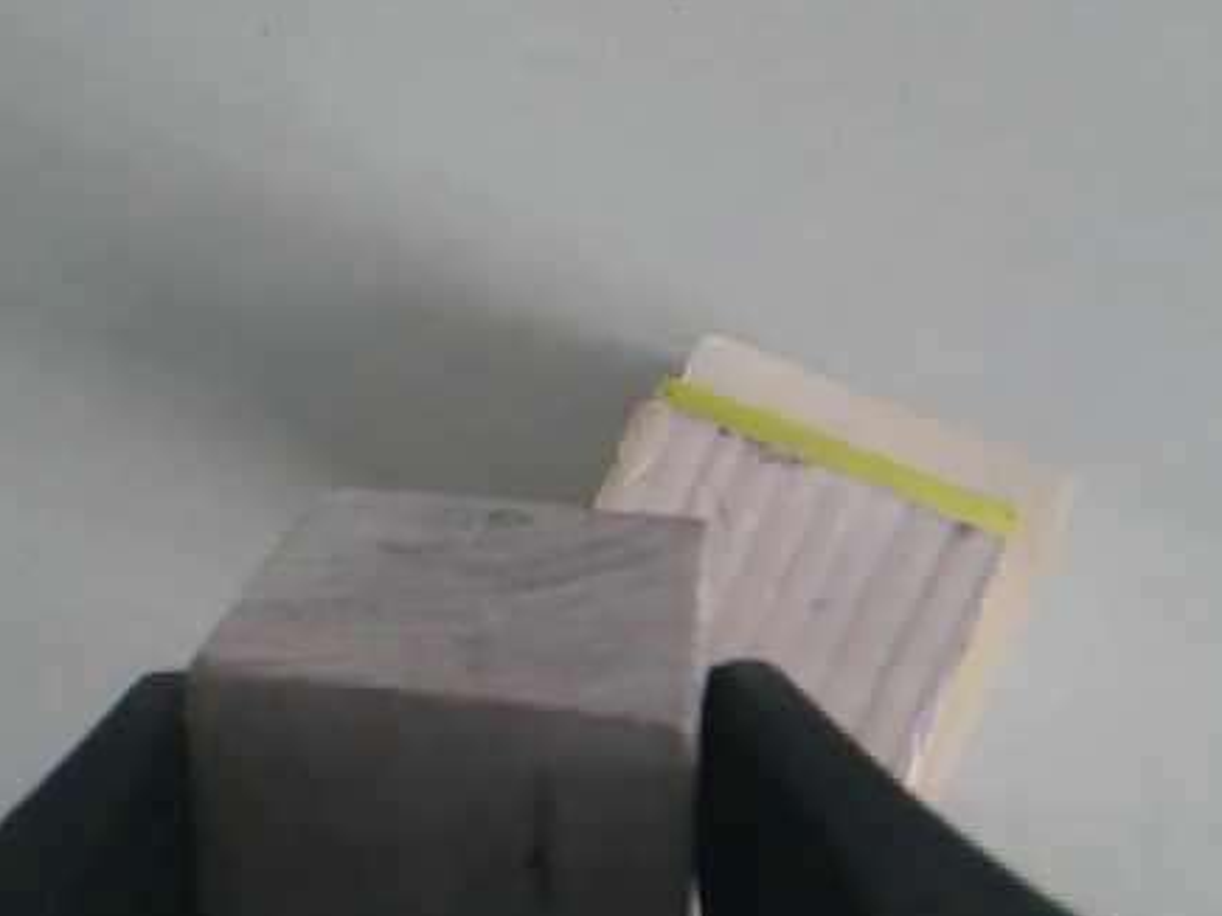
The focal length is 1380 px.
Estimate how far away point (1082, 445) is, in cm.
34.4
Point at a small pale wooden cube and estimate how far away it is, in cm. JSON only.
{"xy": [448, 692], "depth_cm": 9.7}
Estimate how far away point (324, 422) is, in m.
0.399
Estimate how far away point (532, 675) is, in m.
0.099
